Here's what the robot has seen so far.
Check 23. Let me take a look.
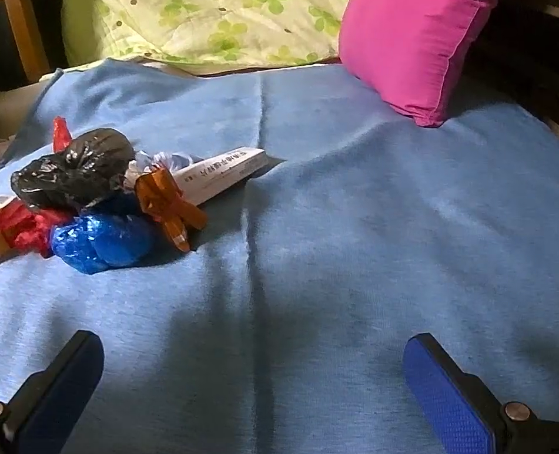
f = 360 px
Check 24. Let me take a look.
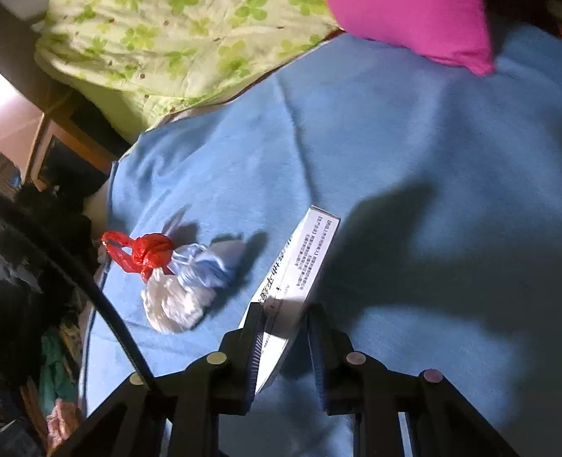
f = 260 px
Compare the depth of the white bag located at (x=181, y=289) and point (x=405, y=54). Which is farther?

Point (x=405, y=54).

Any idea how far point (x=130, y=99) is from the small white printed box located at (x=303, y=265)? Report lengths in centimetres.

98.0 centimetres.

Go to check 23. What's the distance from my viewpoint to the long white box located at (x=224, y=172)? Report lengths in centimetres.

34.2 centimetres.

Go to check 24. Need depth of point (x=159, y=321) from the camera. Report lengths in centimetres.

20.0 centimetres.

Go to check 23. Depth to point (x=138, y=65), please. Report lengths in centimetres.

69.1 centimetres.

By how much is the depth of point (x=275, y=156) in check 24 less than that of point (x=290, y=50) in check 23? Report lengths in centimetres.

55.0 centimetres.

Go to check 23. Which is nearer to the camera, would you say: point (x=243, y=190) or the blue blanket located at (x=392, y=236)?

The blue blanket located at (x=392, y=236).

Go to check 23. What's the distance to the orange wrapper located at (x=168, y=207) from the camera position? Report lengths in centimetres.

27.7 centimetres.

